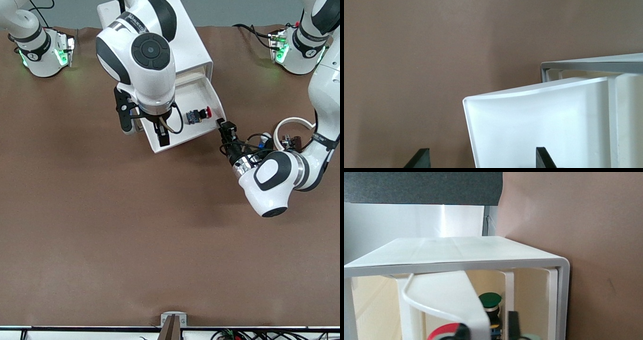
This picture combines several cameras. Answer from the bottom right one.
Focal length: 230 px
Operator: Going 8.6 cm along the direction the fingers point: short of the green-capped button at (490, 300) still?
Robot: Yes
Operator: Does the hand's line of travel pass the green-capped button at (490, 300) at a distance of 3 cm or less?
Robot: No
